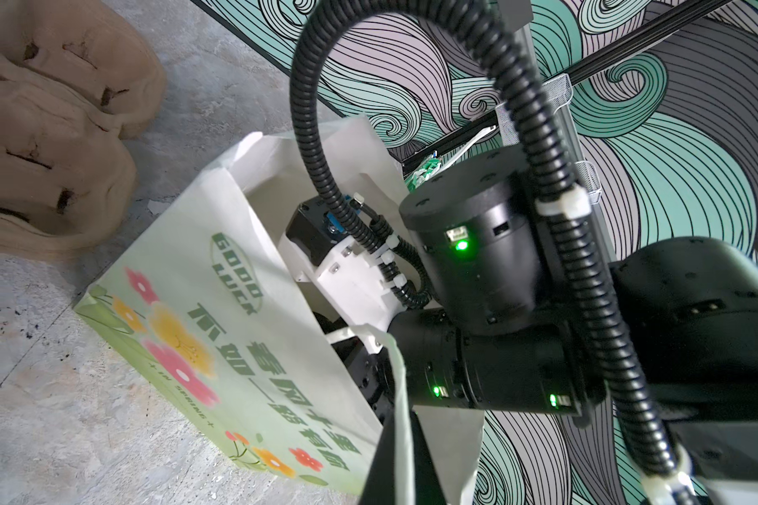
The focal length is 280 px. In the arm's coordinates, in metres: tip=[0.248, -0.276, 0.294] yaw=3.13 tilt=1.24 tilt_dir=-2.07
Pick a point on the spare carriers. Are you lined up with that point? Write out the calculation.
Spare carriers: at (61, 131)
Going straight down, the gripper lands at: (120, 435)
Error right in the picture ≈ -0.121 m
Error up in the picture ≈ 0.189 m
Picture right, in the arm's axes = (cos(yaw), sin(yaw)) = (cos(3.13), sin(3.13)) = (-1.000, 0.012)
Picture up, in the arm's axes = (-sin(yaw), cos(yaw)) = (-0.012, -1.000)
Move = error right × picture right + error up × picture up = -0.121 × (-1.000, 0.012) + 0.189 × (-0.012, -1.000) = (0.119, -0.190) m
Target = tip + move = (0.248, -0.276) + (0.119, -0.190) = (0.367, -0.466) m
Length of the move = √(0.119² + (-0.190)²) = 0.224 m
Lined up (within 0.02 m)? 0.224 ≥ 0.02, so no
